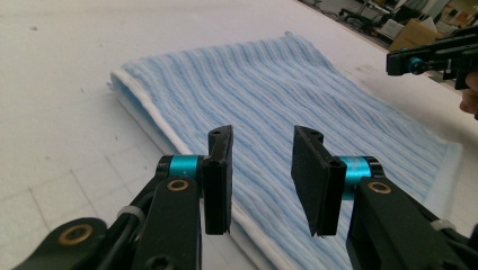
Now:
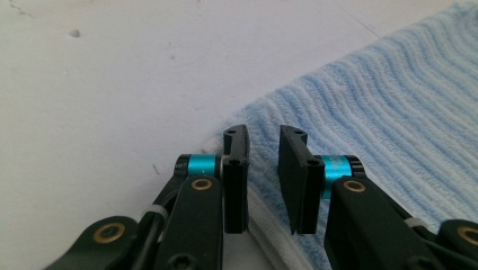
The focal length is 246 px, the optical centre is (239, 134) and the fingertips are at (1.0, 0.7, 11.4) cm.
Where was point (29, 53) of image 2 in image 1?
out of view
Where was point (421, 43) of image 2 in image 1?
[256, 49]
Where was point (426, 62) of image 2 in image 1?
[259, 60]
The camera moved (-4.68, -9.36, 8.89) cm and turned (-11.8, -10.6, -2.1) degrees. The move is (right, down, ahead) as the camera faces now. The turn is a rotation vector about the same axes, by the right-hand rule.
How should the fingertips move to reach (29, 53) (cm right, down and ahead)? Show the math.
In image 1: out of view, so can't triangulate
Depth ≈ 13.3 cm
Right of the camera ≈ -11.5 cm
Down from the camera ≈ -4.5 cm
From the fingertips = (right, down, depth) - fingertips = (-11.5, -4.5, 13.3) - (1.0, 0.7, 11.4) = (-12.5, -5.2, 1.9) cm
Between the fingers? no
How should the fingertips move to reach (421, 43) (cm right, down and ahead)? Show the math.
In image 1: (256, 49)
Lens distortion: small
With the camera's turn undone = (256, 49) rotated by (11.8, 10.6, 2.1) degrees = (312, -16)
Shift in x = 312 - 421 = -109 px
Pixels from centre = 312 - 239 = 73 px
Depth = (focal length * move right - pixels from centre * move ahead) / shift = (246 * (-4.68) - 73 * 8.89) / (-109) = (-1151.28 - 648.97) / (-109) = -1800.25 / (-109) = 16.5 cm
Right of the camera ≈ 12.4 cm
Down from the camera ≈ -6.2 cm
From the fingertips = (right, down, depth) - fingertips = (12.4, -6.2, 16.5) - (1.0, 0.7, 11.4) = (11.4, -6.9, 5.1) cm
Between the fingers? no
